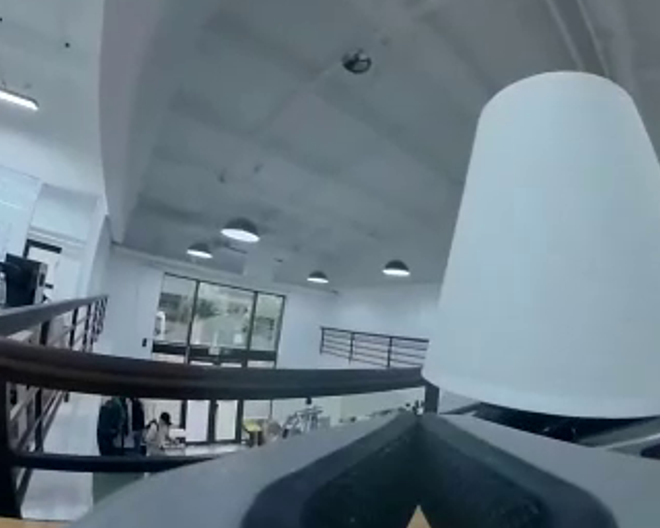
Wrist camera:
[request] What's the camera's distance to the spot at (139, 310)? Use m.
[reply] Around 6.99m.
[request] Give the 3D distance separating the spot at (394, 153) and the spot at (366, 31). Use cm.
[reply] Around 199cm.
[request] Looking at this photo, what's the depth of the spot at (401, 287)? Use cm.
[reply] Around 686cm.
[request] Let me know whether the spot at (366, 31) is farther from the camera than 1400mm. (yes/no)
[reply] Yes.
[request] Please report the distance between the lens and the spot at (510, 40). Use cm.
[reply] Around 208cm.
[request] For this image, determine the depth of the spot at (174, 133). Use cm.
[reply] Around 449cm.
